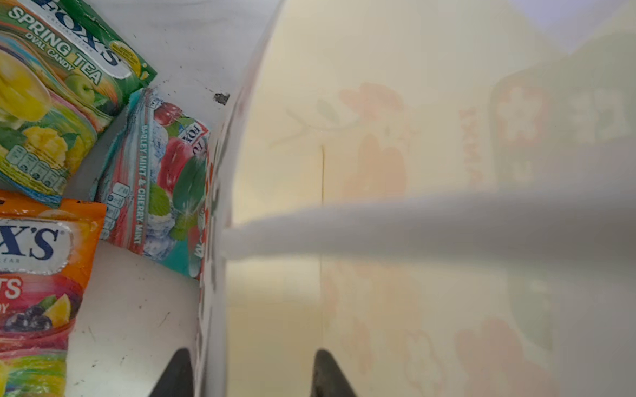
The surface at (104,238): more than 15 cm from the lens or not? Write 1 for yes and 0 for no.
1
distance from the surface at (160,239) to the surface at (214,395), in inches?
~9.0 in.
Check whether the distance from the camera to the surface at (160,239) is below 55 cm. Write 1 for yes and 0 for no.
1
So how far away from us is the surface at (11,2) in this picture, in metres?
~0.217 m.
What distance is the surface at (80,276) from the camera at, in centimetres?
~22.9 cm.
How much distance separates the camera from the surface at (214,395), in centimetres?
~7.6 cm.
